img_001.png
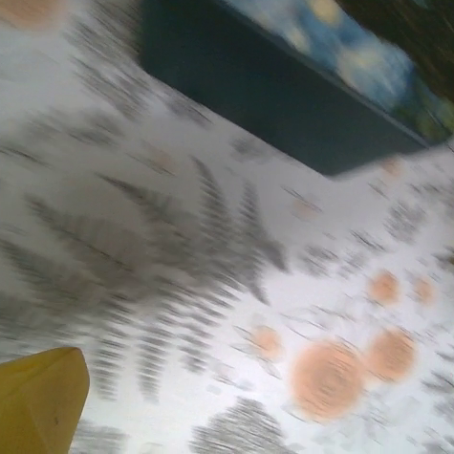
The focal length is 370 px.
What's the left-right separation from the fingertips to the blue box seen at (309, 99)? 14 mm right
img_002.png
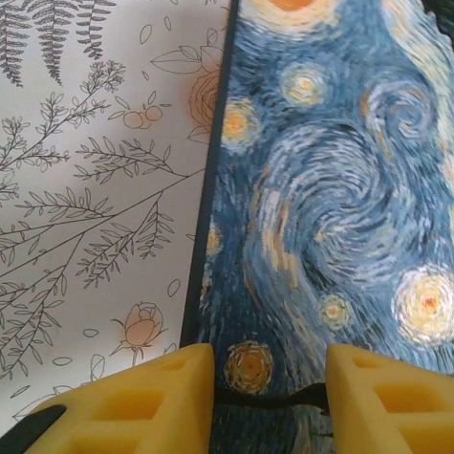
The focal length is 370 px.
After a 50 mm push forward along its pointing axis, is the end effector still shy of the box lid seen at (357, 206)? no
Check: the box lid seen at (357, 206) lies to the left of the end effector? no
